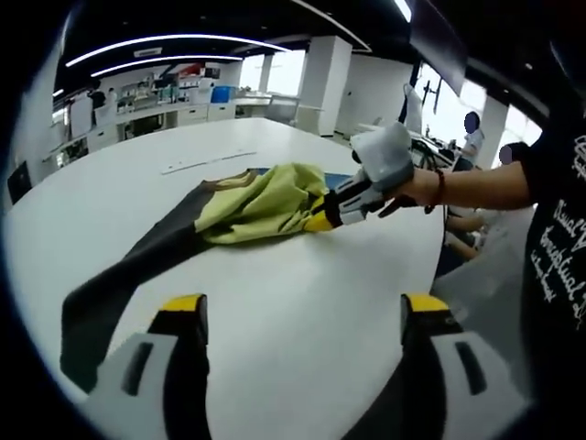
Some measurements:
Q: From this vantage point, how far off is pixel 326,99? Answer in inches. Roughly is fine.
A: roughly 153 in
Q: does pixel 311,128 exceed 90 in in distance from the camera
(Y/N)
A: Y
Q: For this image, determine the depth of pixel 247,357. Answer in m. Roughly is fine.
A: roughly 0.14 m
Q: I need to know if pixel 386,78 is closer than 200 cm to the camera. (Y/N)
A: N
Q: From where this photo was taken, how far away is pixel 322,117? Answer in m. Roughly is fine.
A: roughly 4.11 m
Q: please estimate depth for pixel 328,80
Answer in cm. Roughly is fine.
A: roughly 359 cm
